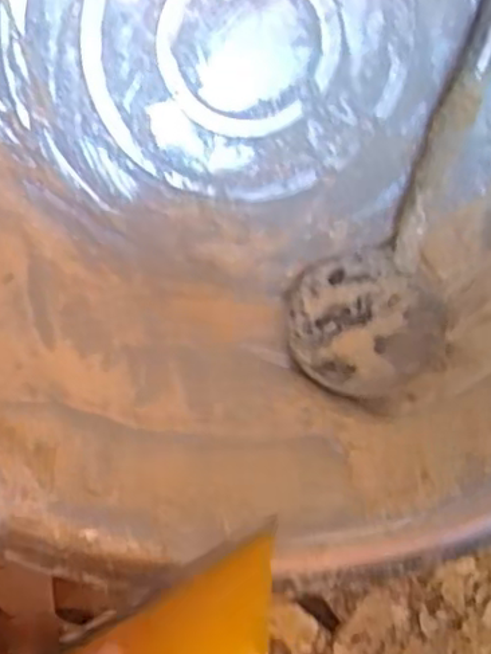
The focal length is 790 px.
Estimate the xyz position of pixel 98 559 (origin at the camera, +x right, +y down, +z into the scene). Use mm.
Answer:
(-85, 133, 459)

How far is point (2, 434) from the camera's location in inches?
18.33

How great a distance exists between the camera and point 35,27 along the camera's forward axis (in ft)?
1.528

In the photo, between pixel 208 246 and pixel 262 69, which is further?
pixel 208 246

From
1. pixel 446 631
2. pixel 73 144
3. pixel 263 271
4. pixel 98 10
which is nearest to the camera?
pixel 98 10

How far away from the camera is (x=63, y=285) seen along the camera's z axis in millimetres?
546

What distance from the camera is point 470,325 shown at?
0.551 m

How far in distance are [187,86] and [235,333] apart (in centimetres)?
18.4

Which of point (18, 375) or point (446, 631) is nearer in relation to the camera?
point (18, 375)

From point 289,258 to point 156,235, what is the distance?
0.098m

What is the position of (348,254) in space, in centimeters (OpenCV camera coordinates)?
(7.5, -5.3, 57.7)

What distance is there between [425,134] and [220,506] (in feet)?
0.924

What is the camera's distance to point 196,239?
0.549 metres

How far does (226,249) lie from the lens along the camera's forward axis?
555 millimetres

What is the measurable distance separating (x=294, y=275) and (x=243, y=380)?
8.5 centimetres

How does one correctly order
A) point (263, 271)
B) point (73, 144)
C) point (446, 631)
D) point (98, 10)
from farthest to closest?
1. point (446, 631)
2. point (263, 271)
3. point (73, 144)
4. point (98, 10)

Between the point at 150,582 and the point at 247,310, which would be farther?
the point at 247,310

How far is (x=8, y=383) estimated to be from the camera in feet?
1.595

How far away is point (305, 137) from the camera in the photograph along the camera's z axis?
1.734ft

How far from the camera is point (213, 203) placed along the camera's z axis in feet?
1.787

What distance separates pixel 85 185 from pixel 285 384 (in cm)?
19.8

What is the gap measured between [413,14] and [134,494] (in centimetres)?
34.7

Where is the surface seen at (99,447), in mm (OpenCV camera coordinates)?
(-92, 76, 500)
